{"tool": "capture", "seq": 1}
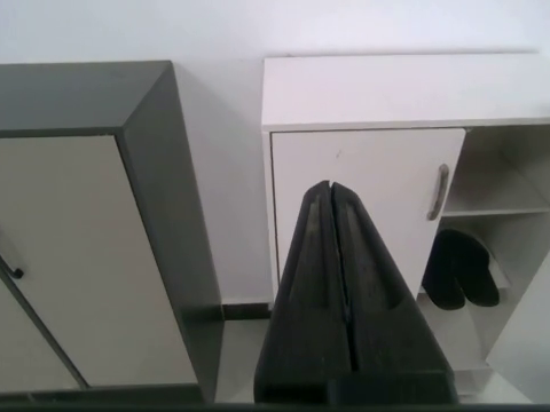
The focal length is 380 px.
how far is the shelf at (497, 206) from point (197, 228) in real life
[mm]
603mm
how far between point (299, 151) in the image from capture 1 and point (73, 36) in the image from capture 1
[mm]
471mm
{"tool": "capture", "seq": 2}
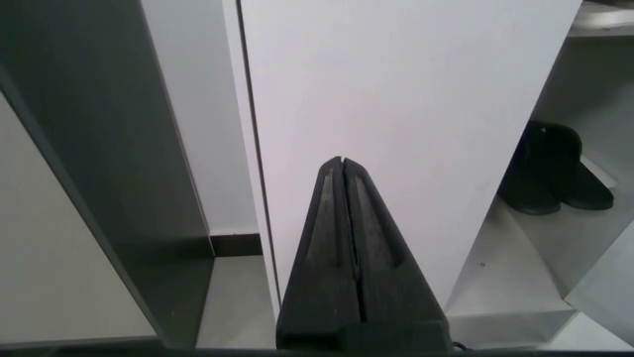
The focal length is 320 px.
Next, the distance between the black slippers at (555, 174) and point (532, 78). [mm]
242mm
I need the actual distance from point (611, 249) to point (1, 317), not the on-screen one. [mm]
849mm
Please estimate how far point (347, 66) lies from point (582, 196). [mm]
372mm
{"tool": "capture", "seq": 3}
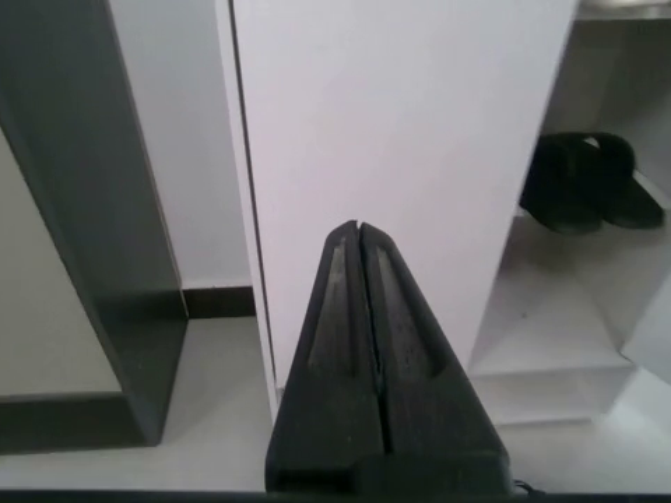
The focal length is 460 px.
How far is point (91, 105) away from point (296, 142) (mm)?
271mm
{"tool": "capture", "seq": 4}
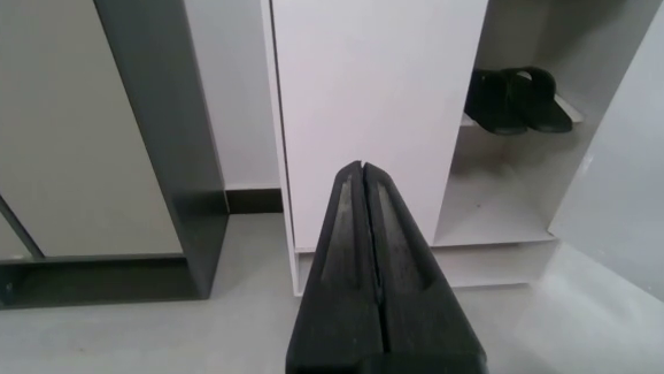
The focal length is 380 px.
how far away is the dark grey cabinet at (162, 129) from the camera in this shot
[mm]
558mm
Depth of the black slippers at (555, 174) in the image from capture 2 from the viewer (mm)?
442mm
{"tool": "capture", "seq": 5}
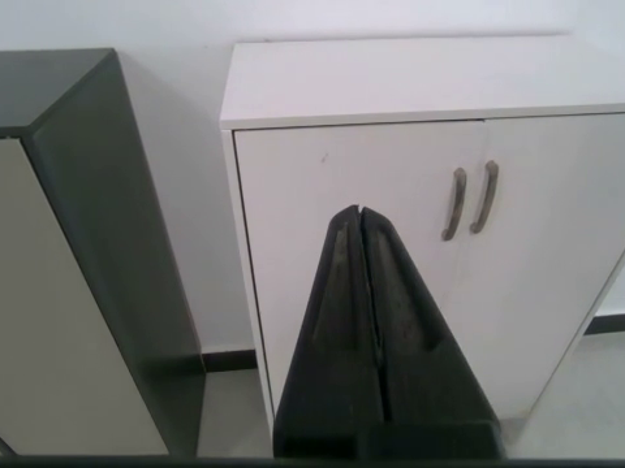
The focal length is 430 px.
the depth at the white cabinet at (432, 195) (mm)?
471mm
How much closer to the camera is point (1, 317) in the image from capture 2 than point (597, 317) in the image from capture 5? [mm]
617mm
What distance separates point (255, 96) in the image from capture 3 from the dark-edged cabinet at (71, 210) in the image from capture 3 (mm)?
232mm
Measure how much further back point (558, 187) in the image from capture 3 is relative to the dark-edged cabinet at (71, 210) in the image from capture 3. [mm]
97mm
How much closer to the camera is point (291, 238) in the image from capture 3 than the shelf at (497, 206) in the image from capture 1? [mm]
196mm
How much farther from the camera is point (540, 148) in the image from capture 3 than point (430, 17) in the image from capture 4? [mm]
167mm
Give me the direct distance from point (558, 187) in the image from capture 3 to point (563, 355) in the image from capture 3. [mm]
236mm
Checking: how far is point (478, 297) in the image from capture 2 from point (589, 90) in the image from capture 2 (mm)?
365mm
